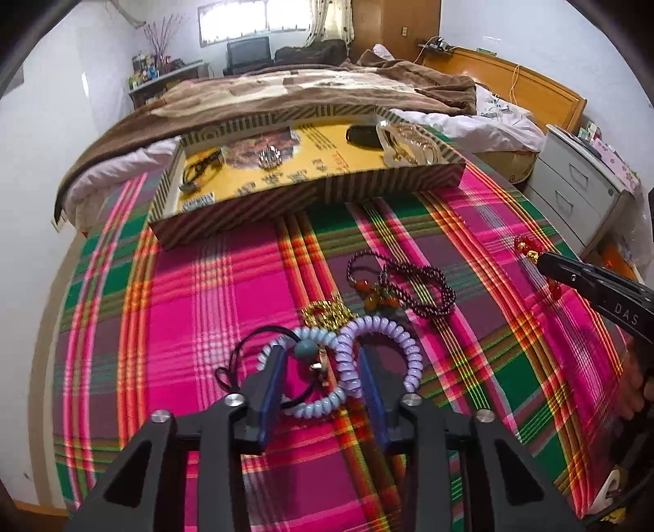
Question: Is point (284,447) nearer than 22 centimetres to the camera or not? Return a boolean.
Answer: true

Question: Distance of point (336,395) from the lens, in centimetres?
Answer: approximately 12.3 centimetres

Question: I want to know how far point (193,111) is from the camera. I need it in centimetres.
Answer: approximately 62.0 centimetres

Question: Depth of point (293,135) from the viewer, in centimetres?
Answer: approximately 32.1 centimetres

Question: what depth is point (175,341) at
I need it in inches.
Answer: approximately 5.7 inches

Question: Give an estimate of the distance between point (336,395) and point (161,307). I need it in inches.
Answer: approximately 5.5 inches

